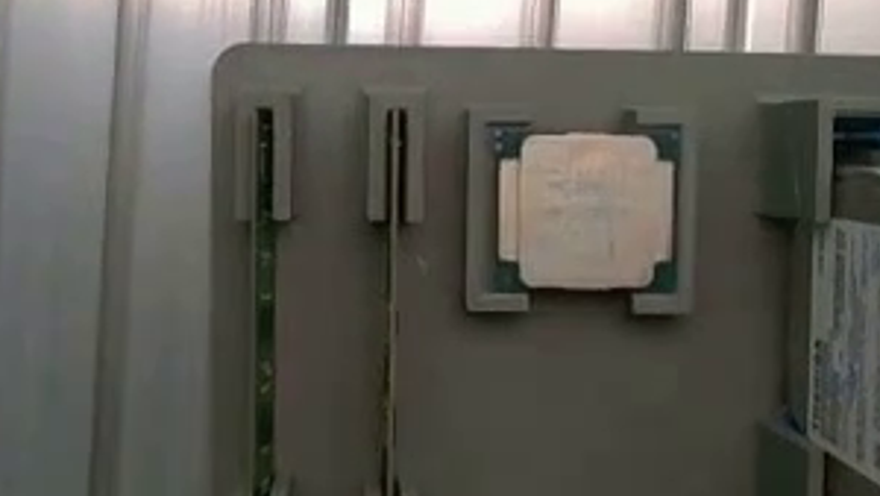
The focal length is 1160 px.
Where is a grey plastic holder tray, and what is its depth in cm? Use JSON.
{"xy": [588, 412], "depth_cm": 33.8}
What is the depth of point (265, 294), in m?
0.327
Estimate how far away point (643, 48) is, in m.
0.344
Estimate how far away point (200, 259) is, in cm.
33.8
